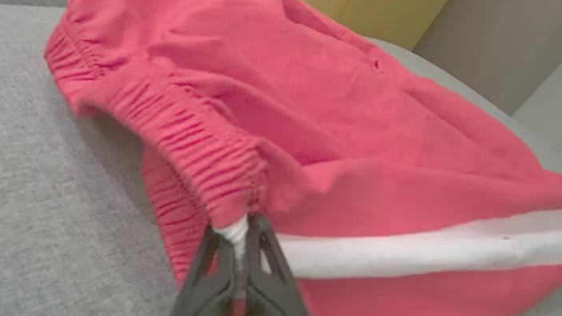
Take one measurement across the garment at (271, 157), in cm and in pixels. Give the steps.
Physical span ≈ 23.1 cm
Opposite edges: (55, 29), (524, 309)
Span in pixels = sqrt((524 - 55)^2 + (309 - 29)^2) = 546 px
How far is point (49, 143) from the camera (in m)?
0.15
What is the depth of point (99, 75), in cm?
14.5
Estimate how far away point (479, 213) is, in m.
0.16
